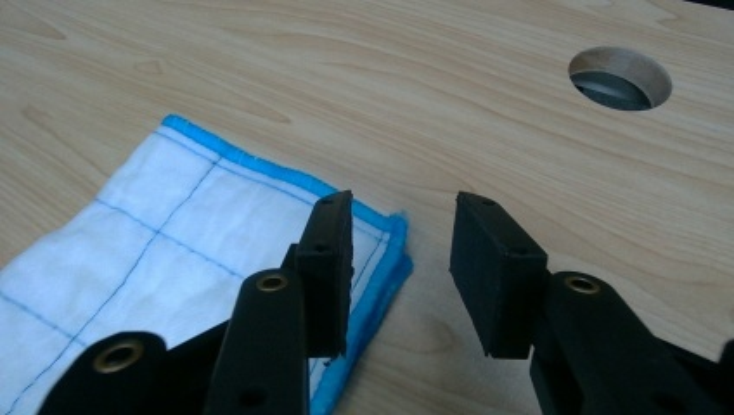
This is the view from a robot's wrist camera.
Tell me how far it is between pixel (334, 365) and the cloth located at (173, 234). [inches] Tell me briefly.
The distance separating pixel (334, 365) and the cloth located at (173, 234) is roughly 3 inches.

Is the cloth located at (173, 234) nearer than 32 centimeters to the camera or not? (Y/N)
Y

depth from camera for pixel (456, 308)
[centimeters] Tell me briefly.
From where the picture was taken, pixel (456, 308) is about 14 centimeters away.

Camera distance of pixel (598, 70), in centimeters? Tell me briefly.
Pixel (598, 70) appears at a camera distance of 22 centimeters.

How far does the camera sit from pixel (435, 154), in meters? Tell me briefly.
Looking through the camera, pixel (435, 154) is about 0.18 meters away.

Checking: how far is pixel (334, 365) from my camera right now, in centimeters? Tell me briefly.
Pixel (334, 365) sits 13 centimeters from the camera.

